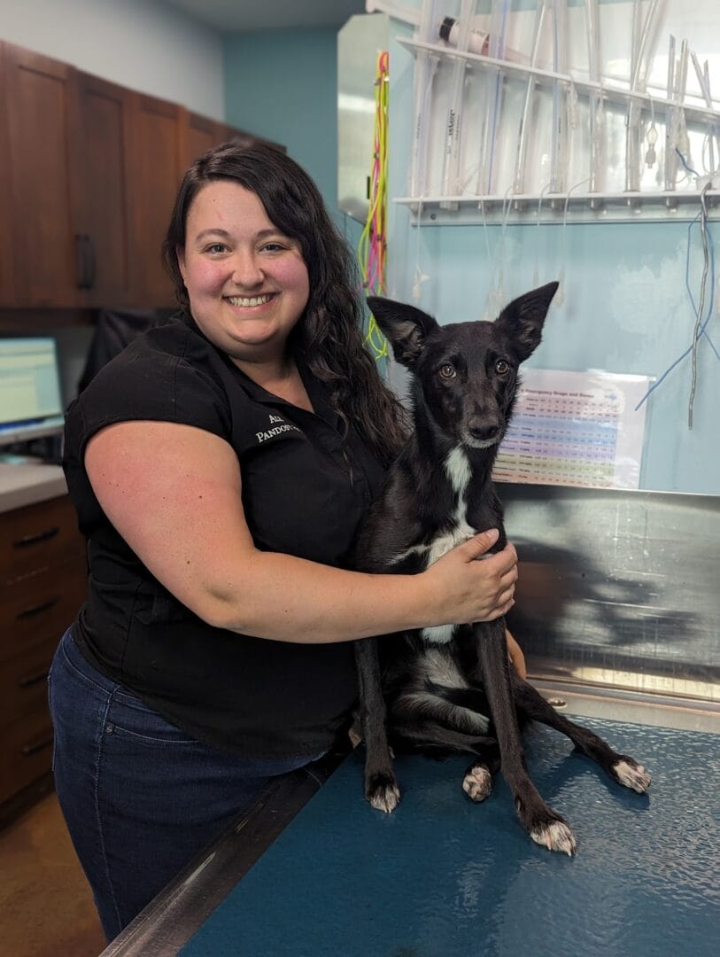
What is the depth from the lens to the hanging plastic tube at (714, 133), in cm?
136.5
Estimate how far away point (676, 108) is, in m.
1.38
